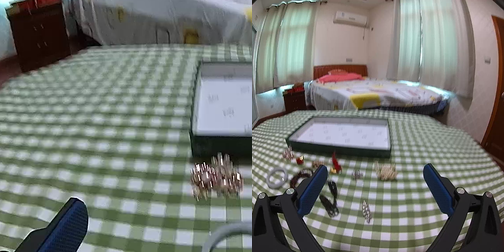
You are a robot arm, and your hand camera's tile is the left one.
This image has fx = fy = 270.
When the surface at (188, 155) and the table @ (121, 121) are compared by distance to the camera, the closer is the surface at (188, 155).
The estimated depth of the surface at (192, 232) from the camera is 23 centimeters.
In the real scene, the surface at (188, 155) and the table @ (121, 121) are separated by 12 centimeters, point to point.
